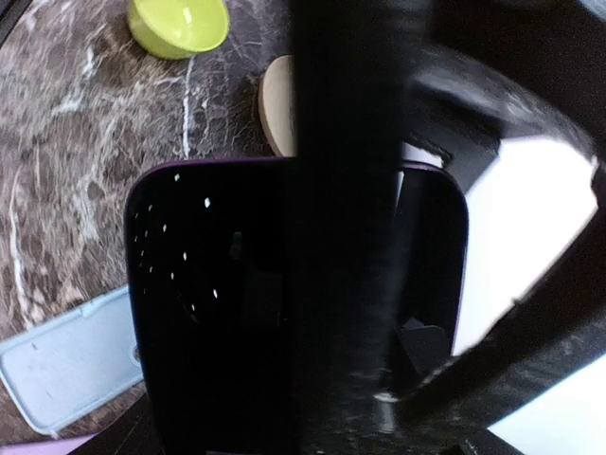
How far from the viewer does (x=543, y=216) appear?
0.50 metres

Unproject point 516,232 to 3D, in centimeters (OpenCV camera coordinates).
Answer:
(43.8, 0.9, 53.7)

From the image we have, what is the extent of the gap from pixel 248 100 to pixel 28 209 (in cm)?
28.5

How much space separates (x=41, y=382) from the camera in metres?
0.17

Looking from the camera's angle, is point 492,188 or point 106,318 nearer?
point 106,318

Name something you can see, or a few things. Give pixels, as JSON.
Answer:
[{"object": "black screen", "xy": [208, 313]}]

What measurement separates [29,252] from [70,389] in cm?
10.9

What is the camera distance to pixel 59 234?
0.674 feet

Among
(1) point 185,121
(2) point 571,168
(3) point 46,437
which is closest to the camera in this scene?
(3) point 46,437

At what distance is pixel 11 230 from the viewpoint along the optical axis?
17.5 cm

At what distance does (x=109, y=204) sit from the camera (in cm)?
24.2

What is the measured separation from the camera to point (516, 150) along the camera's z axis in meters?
0.56

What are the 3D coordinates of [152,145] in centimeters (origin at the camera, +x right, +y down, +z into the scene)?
(-13.3, -7.8, 28.0)

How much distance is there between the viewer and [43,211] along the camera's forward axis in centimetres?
19.6

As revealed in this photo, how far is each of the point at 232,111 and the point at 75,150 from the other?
0.637ft

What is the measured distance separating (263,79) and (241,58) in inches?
2.00

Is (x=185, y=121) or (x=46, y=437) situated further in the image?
(x=185, y=121)

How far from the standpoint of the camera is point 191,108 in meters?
0.32
